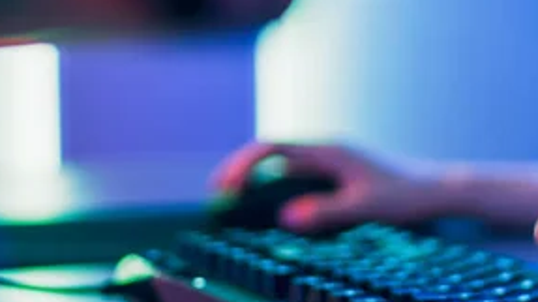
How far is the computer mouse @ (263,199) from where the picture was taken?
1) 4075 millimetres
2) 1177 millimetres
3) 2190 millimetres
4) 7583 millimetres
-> 2
